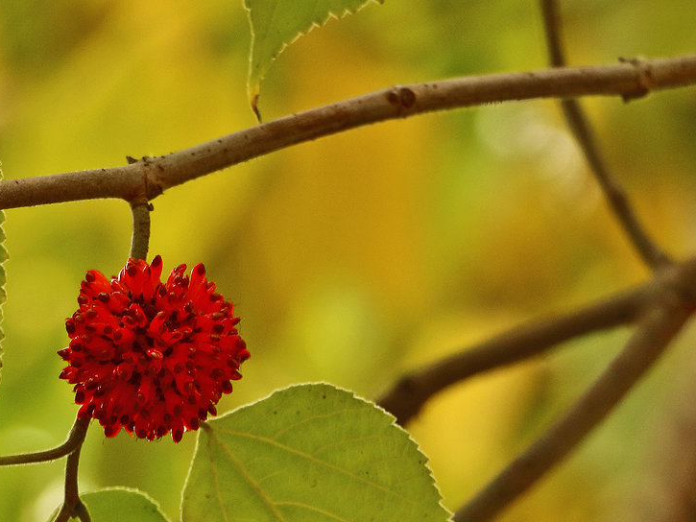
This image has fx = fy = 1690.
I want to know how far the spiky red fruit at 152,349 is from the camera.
About 231 millimetres
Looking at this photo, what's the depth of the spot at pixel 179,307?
About 234 millimetres
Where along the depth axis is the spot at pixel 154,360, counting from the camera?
About 228 millimetres
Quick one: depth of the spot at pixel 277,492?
About 227 millimetres
